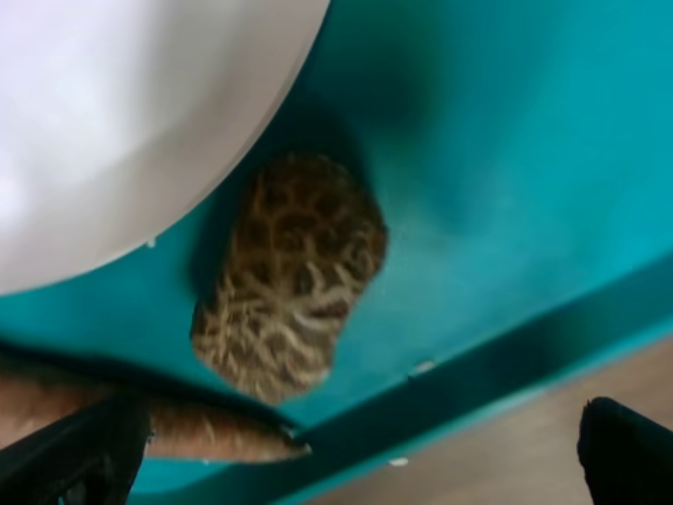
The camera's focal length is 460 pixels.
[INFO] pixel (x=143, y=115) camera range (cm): 10
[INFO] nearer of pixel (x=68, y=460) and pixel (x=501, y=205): pixel (x=68, y=460)
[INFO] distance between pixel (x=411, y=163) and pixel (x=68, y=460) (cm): 9
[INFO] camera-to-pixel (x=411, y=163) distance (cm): 11
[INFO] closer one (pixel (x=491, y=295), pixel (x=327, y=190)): pixel (x=327, y=190)
